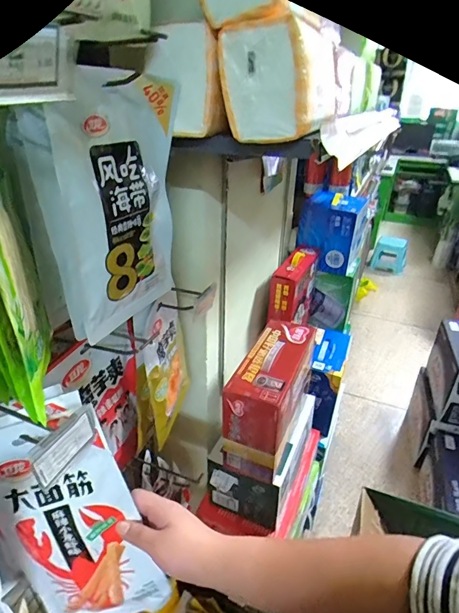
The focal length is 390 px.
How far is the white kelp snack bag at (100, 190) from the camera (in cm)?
43.2
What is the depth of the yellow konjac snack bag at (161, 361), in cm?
65.2
